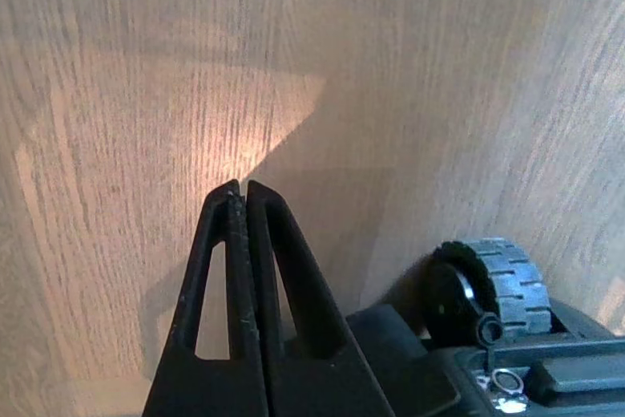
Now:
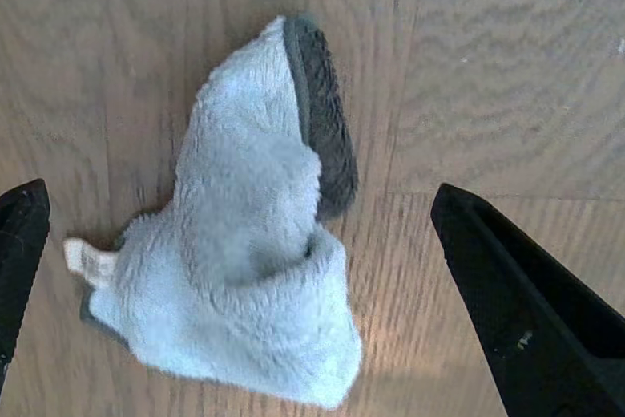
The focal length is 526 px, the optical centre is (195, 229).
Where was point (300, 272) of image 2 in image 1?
out of view
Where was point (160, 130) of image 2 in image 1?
out of view
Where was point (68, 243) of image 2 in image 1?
out of view
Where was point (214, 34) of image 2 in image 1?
out of view
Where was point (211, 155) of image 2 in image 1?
out of view
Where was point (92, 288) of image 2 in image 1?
out of view
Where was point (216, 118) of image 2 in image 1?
out of view
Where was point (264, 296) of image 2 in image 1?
out of view
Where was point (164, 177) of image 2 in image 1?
out of view
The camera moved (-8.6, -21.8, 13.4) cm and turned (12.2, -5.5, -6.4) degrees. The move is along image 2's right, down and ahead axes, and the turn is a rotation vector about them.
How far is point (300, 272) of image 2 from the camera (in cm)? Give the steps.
Same point in image 1: out of view, so can't triangulate
Depth ≈ 15.9 cm
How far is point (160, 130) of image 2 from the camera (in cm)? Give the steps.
Same point in image 1: out of view, so can't triangulate
Depth ≈ 23.9 cm
